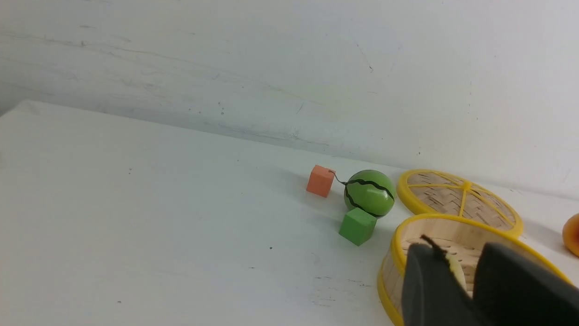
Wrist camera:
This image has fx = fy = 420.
Operator: Report the depth value at pixel (415,65).
Robot: Roughly 76.7 cm
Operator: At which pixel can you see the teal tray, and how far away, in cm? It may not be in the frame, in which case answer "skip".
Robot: skip
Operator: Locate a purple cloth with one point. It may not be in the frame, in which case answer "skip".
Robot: skip
Operator: Point to the steamer, then give the depth in cm. It may not be in the frame, in which case answer "skip".
Robot: (389,274), 47.1 cm
